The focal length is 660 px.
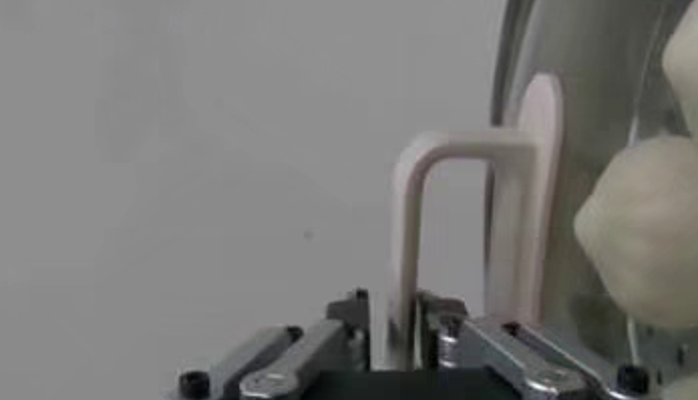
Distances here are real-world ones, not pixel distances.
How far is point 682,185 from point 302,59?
0.324 meters

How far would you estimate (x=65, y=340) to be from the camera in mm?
546

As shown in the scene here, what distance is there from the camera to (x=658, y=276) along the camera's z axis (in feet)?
0.812

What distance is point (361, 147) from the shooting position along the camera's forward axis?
1.701 feet

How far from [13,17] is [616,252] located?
455 millimetres

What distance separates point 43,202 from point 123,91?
0.358ft

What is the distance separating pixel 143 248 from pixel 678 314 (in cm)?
39.7

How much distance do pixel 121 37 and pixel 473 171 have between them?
0.957 ft

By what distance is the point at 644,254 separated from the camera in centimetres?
24.7

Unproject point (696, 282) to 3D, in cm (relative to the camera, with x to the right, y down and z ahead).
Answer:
(13.1, 3.1, 24.8)

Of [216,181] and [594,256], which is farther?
[216,181]

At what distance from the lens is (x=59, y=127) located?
1.673 feet

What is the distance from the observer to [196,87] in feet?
1.661

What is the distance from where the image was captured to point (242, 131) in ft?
1.687

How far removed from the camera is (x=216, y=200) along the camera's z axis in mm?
525

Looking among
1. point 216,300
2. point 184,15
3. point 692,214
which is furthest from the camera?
point 216,300

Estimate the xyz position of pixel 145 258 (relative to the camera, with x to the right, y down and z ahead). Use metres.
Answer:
(-0.162, 0.046, 0.534)

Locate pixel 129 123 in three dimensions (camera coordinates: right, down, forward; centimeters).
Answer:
(-17.0, -6.0, 51.1)

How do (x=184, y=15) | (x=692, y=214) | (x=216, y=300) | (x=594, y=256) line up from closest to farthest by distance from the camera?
(x=692, y=214), (x=594, y=256), (x=184, y=15), (x=216, y=300)

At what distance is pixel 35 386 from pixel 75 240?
5.12 inches

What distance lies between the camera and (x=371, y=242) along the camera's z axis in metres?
0.534

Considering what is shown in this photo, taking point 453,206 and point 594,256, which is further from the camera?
point 453,206

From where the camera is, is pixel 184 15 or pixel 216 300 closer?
pixel 184 15
